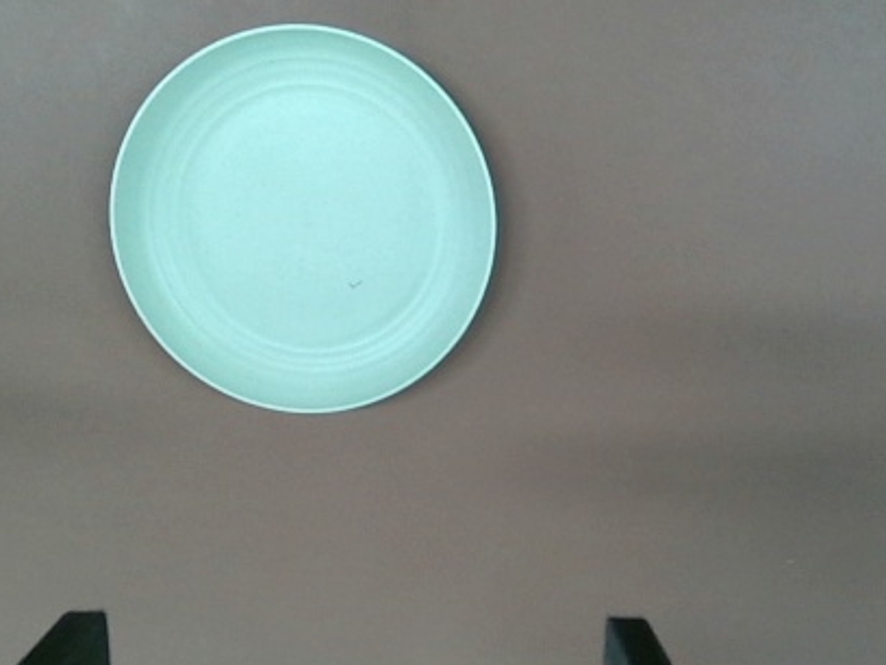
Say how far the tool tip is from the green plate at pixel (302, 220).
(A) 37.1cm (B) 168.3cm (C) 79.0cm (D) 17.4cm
(A)
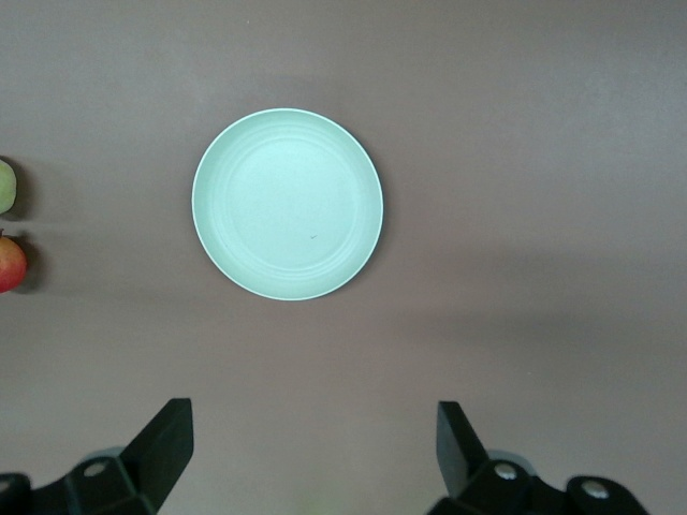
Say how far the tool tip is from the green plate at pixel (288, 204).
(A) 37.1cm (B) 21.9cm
(A)
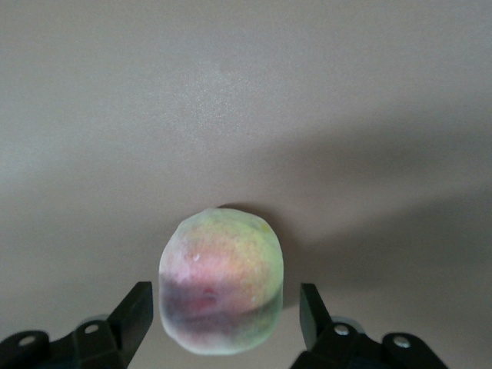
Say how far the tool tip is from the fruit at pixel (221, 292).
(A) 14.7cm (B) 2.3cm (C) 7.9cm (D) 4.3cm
(B)
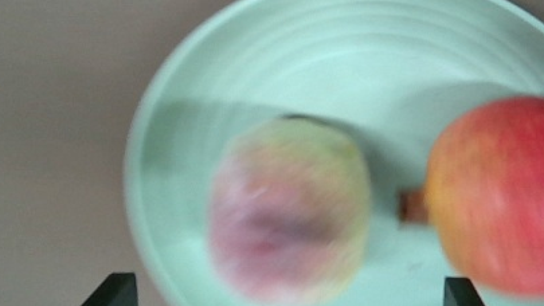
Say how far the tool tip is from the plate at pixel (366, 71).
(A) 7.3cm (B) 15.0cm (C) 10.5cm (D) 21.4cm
(C)
